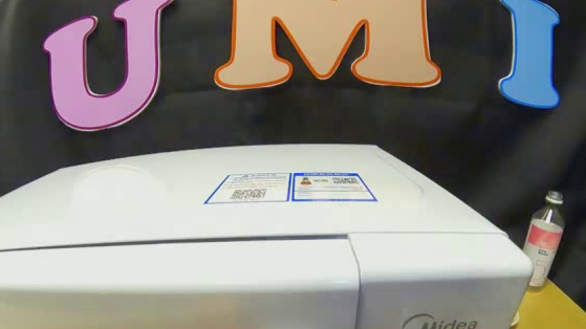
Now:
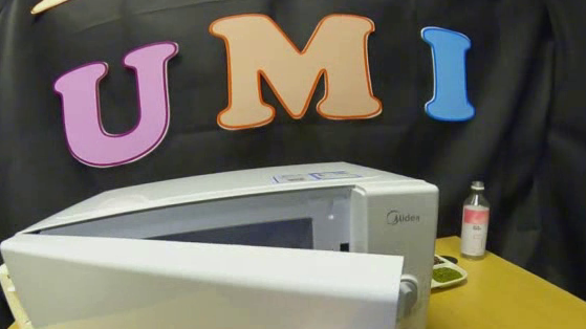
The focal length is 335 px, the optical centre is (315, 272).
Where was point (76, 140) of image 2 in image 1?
[61, 102]
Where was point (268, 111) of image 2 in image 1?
[284, 68]
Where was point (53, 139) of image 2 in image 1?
[41, 102]
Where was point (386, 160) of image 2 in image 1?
[438, 148]
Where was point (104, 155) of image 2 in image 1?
[89, 118]
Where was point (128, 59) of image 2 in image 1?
[118, 10]
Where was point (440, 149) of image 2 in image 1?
[511, 142]
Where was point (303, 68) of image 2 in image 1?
[336, 18]
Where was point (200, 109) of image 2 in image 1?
[198, 64]
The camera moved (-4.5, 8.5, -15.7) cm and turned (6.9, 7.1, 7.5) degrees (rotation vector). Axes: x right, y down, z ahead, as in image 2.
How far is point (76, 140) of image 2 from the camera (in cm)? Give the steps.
Match in image 1: (61, 102)
Lens distortion: too large to triangulate
Estimated depth ≈ 54.3 cm
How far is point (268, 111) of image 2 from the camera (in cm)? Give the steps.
Match in image 1: (284, 68)
Lens distortion: too large to triangulate
Estimated depth ≈ 60.0 cm
